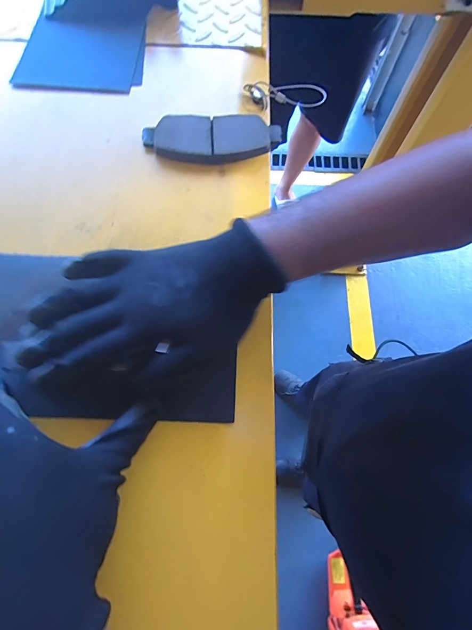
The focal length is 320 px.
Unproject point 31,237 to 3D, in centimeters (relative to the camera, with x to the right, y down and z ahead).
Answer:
(-19.3, -7.3, 30.6)

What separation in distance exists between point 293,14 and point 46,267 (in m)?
0.842

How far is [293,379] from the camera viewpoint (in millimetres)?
1372

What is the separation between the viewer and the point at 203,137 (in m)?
0.333

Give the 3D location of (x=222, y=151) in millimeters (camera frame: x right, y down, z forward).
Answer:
(-14, -167, 330)

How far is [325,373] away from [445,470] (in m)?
0.687

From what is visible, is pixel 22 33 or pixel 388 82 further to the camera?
pixel 388 82

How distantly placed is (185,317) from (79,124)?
29.2 cm

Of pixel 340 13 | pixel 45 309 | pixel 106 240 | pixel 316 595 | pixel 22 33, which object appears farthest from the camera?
pixel 316 595

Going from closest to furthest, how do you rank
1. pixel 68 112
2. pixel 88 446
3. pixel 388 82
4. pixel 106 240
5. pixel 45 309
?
1. pixel 88 446
2. pixel 45 309
3. pixel 106 240
4. pixel 68 112
5. pixel 388 82

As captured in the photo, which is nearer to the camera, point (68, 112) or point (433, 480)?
point (433, 480)

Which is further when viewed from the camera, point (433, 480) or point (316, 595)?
point (316, 595)

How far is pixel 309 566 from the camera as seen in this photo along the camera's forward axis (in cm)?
126.0

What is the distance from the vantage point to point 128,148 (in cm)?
34.7

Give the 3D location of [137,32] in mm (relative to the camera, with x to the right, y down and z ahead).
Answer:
(-128, -367, 421)

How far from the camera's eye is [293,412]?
130.7 centimetres

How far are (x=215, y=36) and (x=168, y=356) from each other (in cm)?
42.6

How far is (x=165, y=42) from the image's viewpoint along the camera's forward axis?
1.344 ft

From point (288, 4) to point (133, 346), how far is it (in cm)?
90.1

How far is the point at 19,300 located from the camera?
0.942 ft

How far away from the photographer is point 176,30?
0.425 meters

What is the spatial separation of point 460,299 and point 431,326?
0.179 m

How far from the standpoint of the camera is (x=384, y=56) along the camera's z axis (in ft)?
5.404
